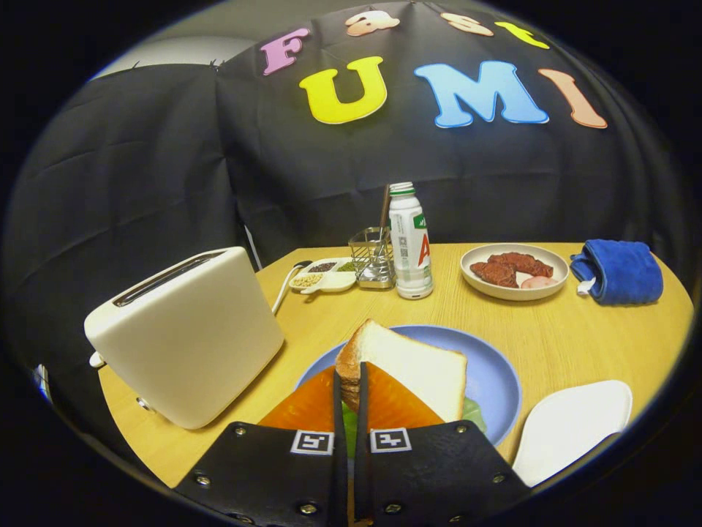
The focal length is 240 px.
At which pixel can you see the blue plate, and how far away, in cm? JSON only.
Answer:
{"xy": [496, 372], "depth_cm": 18.0}

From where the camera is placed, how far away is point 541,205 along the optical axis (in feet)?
1.652

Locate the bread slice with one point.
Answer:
[412,366]

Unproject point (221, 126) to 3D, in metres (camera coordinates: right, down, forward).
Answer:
(-0.613, -0.755, 0.833)

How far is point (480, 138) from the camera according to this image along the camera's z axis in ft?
1.682

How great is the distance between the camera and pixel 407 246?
361 mm

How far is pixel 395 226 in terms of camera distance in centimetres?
36.2

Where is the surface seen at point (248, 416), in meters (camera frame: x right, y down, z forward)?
(-0.116, 0.196, 0.198)

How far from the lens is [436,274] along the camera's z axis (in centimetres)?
46.4

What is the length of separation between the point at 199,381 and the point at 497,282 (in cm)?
44.1

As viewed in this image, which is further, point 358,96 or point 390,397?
point 358,96

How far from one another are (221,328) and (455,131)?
2.436 feet

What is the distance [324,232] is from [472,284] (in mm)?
598

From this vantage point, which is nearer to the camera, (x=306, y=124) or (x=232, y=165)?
(x=306, y=124)

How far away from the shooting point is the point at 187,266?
27.7cm

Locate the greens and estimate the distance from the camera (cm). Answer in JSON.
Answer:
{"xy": [474, 413], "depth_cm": 14.5}

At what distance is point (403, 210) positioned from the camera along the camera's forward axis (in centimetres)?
34.7

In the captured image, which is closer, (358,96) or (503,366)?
(503,366)

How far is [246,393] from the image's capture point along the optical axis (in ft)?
0.777

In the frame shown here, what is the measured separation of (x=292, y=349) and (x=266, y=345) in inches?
1.97
